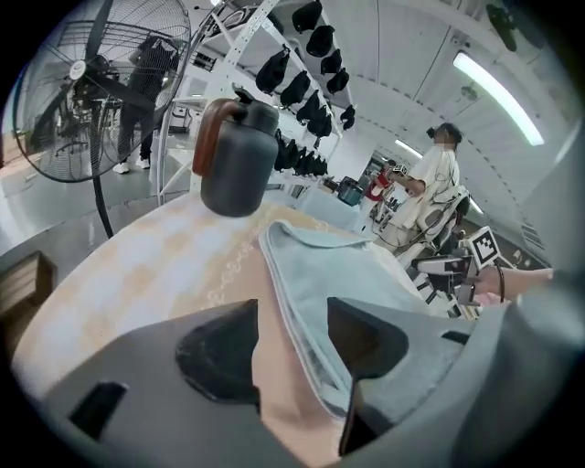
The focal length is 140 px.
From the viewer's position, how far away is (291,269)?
0.729 ft

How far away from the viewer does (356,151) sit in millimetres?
4713

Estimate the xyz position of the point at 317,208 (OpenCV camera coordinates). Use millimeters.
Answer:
(284, -270, 1628)

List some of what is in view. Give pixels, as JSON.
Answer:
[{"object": "person", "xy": [434, 184]}, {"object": "fan", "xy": [101, 87]}]

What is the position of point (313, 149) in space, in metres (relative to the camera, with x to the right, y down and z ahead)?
(0.219, -0.900, 1.379)

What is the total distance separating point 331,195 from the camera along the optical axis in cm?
153.9

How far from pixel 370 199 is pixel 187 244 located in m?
3.21

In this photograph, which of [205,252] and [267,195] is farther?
[267,195]

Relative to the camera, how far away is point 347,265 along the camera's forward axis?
299mm

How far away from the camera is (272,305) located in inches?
6.20

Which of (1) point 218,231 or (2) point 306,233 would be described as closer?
(1) point 218,231

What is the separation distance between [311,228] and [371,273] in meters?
0.20

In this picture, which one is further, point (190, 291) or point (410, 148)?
point (410, 148)

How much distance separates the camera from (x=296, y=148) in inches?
39.23

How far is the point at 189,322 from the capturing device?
0.05 metres

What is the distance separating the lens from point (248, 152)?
0.20 m

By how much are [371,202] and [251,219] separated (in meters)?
3.06

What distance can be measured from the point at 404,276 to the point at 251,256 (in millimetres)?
471
